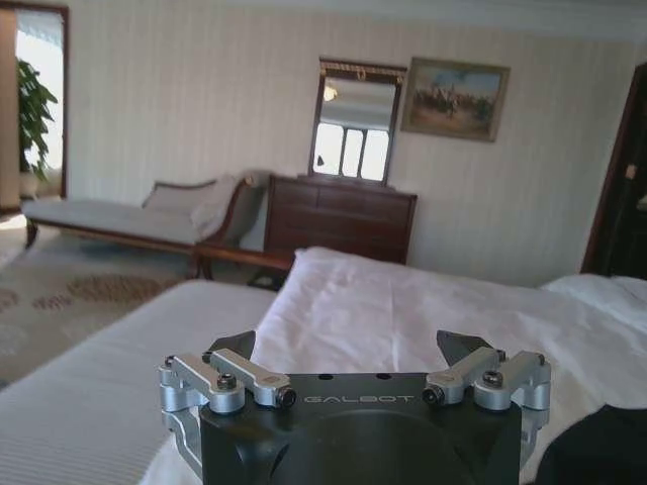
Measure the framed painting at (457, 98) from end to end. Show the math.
Real span ≈ 78.9 cm
Edge pixels: (406, 93), (502, 104)
Span in pixels = sqrt((502 - 406)^2 + (104 - 93)^2) = 97 px
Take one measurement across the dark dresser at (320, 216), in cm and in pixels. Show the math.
Real span ≈ 112.0 cm
Edge pixels: (268, 212), (412, 225)
Span in pixels = sqrt((412 - 268)^2 + (225 - 212)^2) = 145 px
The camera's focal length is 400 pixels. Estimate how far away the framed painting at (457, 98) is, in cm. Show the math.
Distance = focal length * real span / span in pixels = 400 * 78.9 / 97 = 325.4 cm
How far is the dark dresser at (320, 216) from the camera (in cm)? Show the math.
Distance = focal length * real span / span in pixels = 400 * 112.0 / 145 = 309.0 cm
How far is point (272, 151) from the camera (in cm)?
350.5
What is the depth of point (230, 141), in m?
3.53
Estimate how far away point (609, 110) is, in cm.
316.4
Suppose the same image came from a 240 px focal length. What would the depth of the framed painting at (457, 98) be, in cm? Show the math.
Distance = focal length * real span / span in pixels = 240 * 78.9 / 97 = 195.2 cm
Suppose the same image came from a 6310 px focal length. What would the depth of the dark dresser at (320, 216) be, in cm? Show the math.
Distance = focal length * real span / span in pixels = 6310 * 112.0 / 145 = 4873.9 cm
